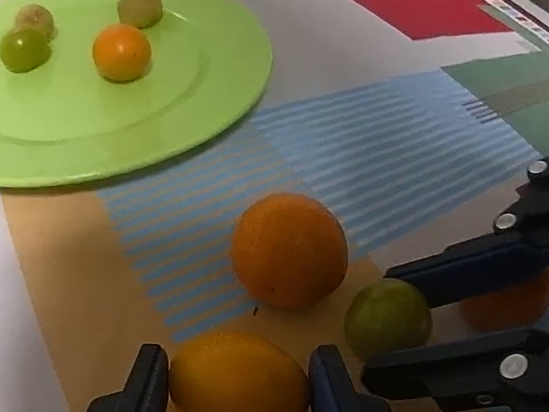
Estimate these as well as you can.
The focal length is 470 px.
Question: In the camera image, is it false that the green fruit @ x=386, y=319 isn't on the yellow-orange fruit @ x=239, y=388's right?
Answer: Yes.

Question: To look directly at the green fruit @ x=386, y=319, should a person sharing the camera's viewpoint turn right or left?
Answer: Right.

